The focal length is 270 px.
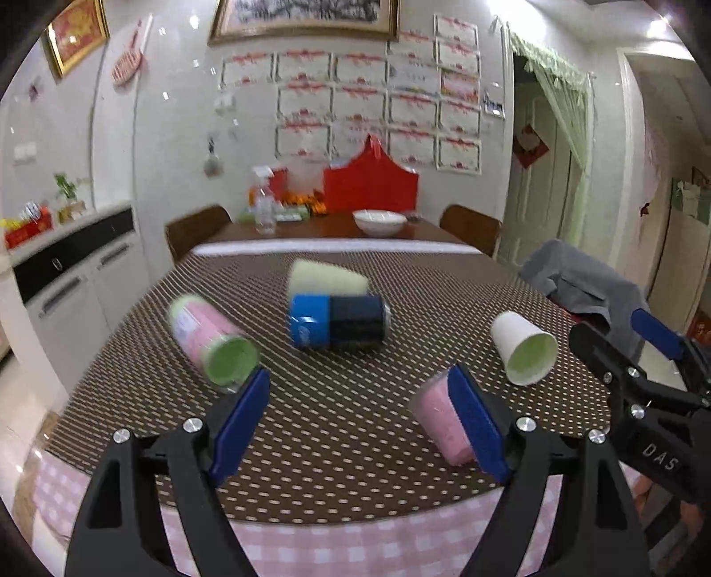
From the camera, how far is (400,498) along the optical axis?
0.550ft

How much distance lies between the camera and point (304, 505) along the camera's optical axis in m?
0.159

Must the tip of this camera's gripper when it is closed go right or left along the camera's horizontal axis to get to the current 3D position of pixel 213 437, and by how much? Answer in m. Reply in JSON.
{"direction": "left", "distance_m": 0.045}

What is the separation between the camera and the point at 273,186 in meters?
1.083

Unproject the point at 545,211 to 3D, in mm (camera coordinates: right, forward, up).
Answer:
(1596, 1845, 731)

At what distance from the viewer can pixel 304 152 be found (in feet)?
3.863

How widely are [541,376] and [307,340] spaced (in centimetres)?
29.5

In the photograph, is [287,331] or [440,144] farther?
[440,144]

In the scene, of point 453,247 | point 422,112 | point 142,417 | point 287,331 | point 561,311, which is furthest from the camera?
point 422,112

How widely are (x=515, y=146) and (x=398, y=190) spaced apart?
1.725 m

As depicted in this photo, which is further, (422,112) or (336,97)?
(422,112)

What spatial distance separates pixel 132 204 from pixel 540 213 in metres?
2.941

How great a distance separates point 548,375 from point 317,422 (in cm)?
29.9

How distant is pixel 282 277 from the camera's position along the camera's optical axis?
1.734 ft

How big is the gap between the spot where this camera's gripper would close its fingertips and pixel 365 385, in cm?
16.9

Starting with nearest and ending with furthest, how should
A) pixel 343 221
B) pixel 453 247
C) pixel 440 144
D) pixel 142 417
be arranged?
pixel 142 417 < pixel 453 247 < pixel 343 221 < pixel 440 144

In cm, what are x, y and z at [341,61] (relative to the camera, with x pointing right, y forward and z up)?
(-8.1, 97.3, 115.5)

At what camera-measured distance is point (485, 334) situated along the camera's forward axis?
0.382 meters

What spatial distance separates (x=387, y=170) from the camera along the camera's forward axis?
1084 mm

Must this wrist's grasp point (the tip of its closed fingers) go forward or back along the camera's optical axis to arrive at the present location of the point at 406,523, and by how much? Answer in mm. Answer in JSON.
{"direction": "forward", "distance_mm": 19}

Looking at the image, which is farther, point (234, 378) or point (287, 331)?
point (287, 331)

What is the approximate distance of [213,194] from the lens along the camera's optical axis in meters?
1.180

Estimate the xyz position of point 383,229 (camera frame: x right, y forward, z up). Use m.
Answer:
(0.077, 0.801, 0.203)

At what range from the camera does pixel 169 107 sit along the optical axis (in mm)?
901

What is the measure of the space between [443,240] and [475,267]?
0.802 ft

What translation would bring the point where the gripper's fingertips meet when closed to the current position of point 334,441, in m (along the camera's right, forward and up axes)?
(-0.020, 0.089, -0.095)

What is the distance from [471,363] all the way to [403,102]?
1335mm
